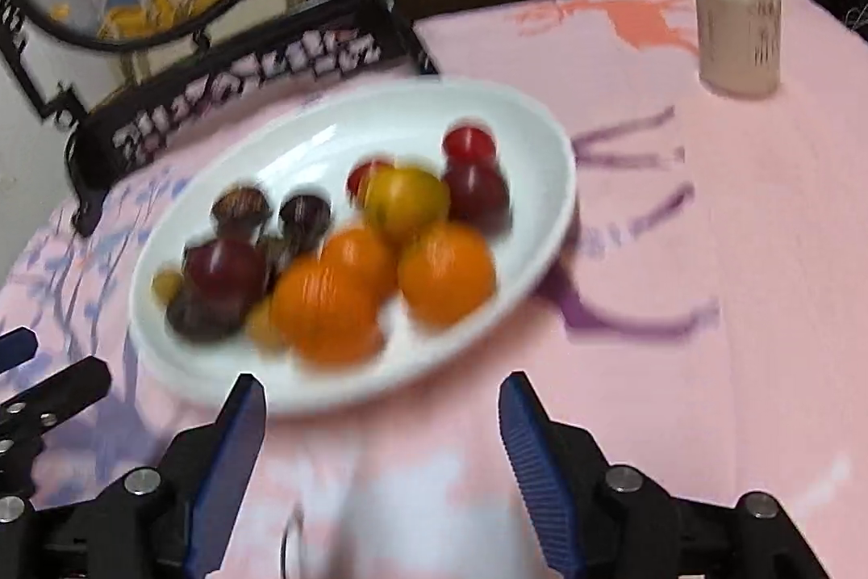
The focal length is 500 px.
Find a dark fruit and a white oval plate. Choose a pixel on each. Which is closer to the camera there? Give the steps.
Dark fruit: pixel (471, 144), depth: about 26.3 cm
White oval plate: pixel (403, 118), depth: about 33.3 cm
Comparison: 26.3 < 33.3
Closer: dark fruit
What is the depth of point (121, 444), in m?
0.224
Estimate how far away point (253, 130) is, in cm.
45.6
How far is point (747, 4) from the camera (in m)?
0.219
